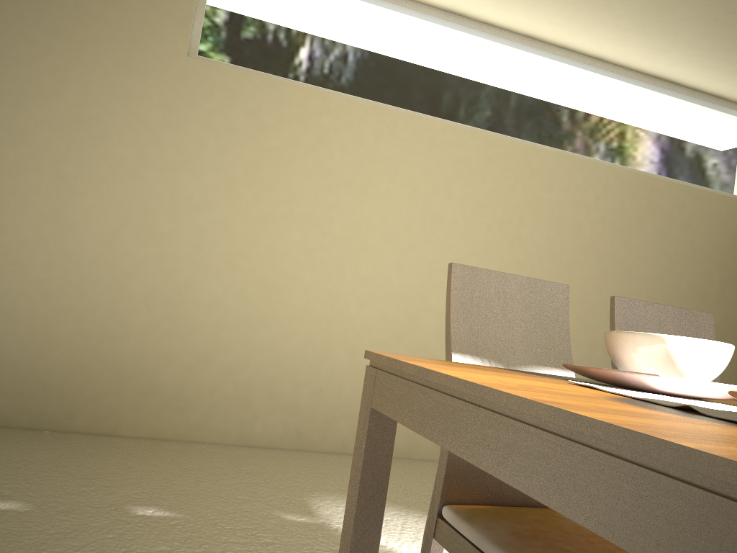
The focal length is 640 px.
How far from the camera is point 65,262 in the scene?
11.4 ft

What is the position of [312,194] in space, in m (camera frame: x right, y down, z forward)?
(-0.35, -0.51, 3.93)

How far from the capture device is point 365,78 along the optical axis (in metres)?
4.17

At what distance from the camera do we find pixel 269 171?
3.85m

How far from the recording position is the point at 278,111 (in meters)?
3.87

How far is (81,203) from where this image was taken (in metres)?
3.52

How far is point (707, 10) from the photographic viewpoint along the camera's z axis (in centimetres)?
386

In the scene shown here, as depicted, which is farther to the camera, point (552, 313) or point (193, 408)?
point (193, 408)

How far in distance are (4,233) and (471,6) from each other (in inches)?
124

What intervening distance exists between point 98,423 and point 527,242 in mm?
2927

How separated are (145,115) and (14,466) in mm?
1963

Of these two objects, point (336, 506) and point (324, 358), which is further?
point (324, 358)

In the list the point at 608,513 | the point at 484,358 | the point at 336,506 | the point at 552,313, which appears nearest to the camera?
the point at 608,513

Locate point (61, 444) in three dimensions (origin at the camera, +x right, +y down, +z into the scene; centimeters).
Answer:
(-155, 85, 322)

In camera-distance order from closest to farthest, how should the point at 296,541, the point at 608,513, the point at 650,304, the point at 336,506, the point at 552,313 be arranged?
the point at 608,513
the point at 552,313
the point at 650,304
the point at 296,541
the point at 336,506

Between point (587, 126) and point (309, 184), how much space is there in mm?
2189

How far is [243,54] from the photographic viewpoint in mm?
3926

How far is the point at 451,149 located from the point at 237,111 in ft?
4.61

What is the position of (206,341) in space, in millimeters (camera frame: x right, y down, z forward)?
(-941, 379, 3716)

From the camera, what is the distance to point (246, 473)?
3196 millimetres

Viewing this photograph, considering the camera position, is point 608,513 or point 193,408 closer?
point 608,513

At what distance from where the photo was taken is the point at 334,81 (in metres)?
4.10

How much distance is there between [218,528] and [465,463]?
1322 millimetres
